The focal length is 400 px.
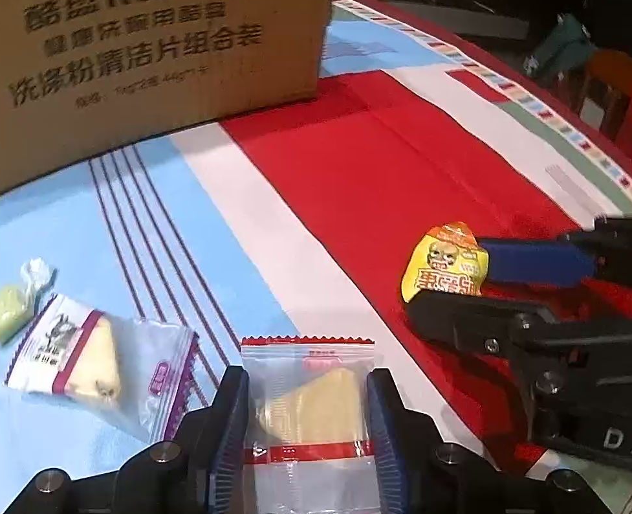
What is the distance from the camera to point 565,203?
22.5 cm

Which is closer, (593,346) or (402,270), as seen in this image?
(593,346)

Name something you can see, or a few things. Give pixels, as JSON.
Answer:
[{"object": "clear packet", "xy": [312, 424]}]

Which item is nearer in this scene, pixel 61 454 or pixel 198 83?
pixel 61 454

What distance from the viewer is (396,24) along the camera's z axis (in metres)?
0.425

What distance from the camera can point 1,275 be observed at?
0.452 ft

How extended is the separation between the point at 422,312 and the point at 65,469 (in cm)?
13.4

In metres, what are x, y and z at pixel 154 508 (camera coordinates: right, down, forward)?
(-0.030, 0.046, 0.058)

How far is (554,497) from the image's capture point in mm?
59

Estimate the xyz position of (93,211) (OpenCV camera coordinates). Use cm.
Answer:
(-10.6, -2.3, 16.8)

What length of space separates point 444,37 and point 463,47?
0.093ft

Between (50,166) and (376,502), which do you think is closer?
(376,502)

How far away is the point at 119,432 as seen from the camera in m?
0.108

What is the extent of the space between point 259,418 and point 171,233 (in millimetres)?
92

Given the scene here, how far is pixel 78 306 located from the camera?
0.129 meters

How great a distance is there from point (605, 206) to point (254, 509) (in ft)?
0.954

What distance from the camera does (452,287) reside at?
0.474 feet

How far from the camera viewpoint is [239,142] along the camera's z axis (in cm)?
21.3
